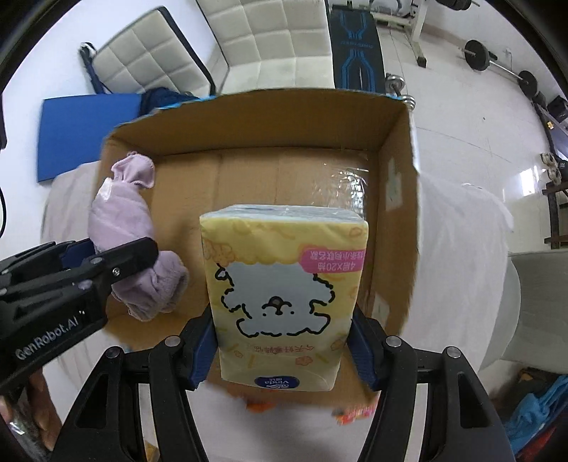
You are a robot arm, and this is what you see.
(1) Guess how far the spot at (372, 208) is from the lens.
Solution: 22.7 cm.
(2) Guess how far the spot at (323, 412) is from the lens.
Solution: 23.3 cm.
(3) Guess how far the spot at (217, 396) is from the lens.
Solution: 26.3 cm.
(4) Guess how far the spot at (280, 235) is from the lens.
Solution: 7.4 cm.
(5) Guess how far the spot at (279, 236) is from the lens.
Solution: 7.4 cm.
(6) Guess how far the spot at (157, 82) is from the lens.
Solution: 58.0 cm.
